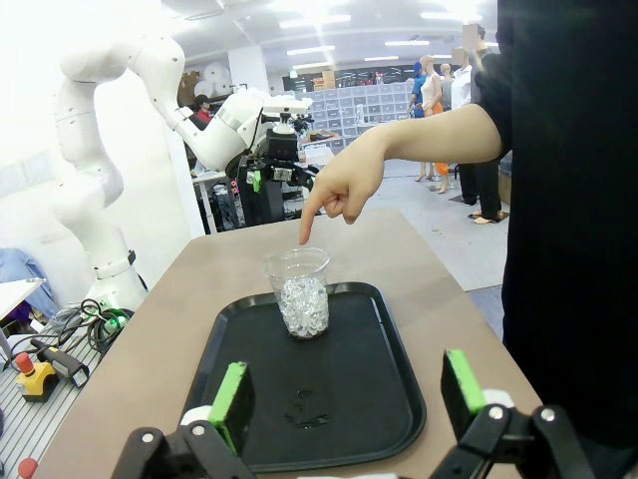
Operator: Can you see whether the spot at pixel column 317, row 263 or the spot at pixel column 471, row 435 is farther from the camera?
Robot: The spot at pixel column 317, row 263.
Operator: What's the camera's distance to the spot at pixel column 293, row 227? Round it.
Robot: 0.9 metres.
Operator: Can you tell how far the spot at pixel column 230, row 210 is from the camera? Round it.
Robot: 3.7 metres.
